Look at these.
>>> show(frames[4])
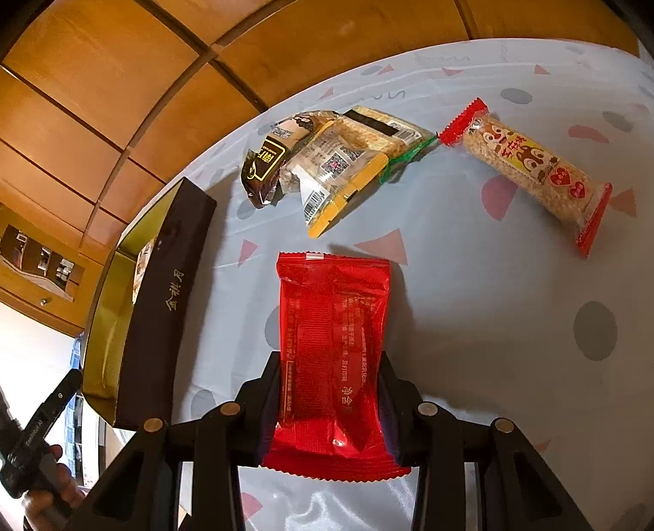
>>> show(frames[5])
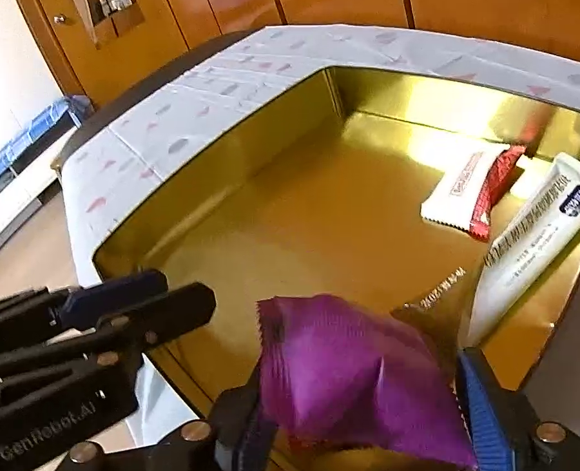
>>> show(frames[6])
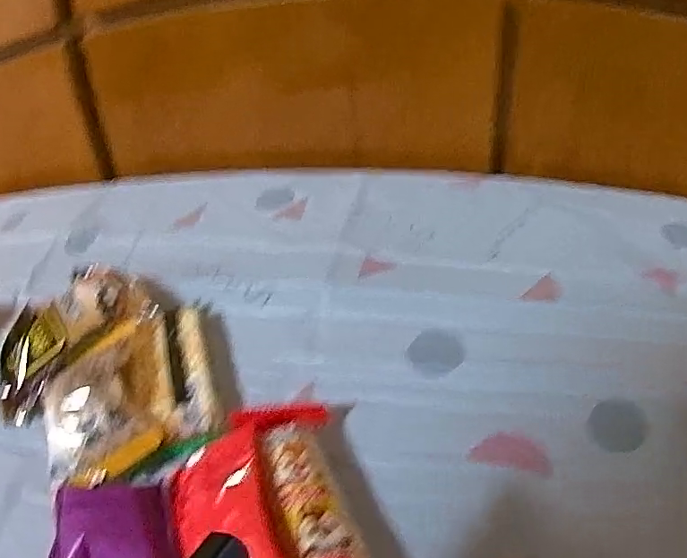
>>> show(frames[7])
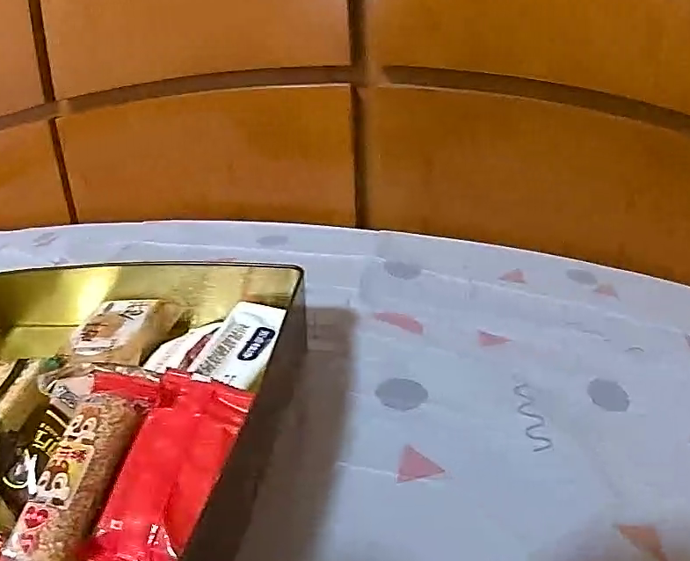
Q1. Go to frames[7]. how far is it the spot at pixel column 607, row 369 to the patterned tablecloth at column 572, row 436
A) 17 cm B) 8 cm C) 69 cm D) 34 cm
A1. B)

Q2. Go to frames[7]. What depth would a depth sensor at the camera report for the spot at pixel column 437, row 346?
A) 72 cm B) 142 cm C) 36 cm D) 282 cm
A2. C)

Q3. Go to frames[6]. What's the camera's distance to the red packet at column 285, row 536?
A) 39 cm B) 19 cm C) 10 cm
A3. B)

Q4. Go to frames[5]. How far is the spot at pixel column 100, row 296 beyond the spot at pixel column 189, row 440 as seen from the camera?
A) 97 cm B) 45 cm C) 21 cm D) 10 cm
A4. D)

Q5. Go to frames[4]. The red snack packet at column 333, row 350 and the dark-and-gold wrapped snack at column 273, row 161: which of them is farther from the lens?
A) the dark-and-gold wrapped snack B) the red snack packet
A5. A)

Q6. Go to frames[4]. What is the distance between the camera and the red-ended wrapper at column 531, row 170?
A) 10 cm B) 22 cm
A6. A)

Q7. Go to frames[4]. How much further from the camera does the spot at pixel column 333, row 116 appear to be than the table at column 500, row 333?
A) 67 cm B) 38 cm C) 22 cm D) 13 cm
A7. D)

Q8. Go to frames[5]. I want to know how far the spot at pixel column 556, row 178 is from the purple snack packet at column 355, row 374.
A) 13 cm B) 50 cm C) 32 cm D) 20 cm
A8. D)

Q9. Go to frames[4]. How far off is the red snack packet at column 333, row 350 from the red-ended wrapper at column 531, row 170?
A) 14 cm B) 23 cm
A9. A)

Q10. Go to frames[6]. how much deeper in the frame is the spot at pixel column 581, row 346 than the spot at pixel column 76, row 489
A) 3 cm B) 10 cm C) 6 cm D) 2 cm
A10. C)

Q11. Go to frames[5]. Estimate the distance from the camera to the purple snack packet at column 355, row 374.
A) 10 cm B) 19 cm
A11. A)

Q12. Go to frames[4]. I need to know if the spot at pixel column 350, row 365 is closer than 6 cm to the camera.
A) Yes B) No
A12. B)

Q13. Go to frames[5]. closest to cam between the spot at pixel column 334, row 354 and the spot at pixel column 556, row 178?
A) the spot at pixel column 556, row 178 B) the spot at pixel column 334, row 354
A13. B)

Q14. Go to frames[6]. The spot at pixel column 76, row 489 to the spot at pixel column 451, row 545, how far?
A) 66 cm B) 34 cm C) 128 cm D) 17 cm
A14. D)

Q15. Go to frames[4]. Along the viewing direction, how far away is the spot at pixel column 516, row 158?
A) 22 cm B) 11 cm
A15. B)

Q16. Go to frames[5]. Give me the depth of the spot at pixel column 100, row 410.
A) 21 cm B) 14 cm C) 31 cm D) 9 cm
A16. D)

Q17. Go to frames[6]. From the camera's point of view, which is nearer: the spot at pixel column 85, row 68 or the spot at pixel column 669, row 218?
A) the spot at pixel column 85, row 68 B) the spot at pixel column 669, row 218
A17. B)

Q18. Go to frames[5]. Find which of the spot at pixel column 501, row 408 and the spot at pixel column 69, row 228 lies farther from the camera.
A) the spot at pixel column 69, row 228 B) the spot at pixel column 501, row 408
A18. A)

